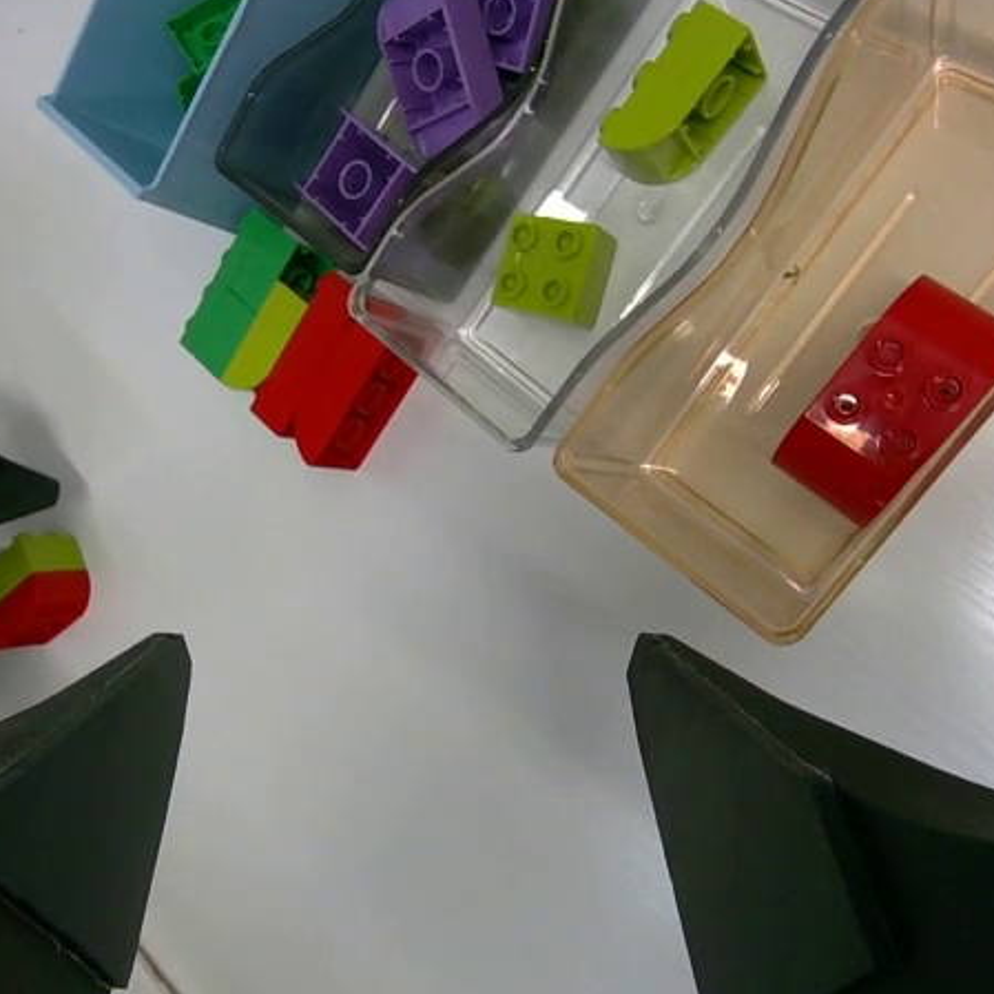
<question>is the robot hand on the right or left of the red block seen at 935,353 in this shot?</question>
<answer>left</answer>
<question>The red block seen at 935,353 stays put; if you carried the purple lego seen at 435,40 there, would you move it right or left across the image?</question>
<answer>right</answer>
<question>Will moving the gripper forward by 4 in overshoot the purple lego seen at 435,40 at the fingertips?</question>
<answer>no</answer>
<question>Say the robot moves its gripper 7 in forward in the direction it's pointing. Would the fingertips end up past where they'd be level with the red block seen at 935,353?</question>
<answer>yes</answer>
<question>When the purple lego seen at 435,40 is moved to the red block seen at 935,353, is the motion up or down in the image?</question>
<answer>down</answer>
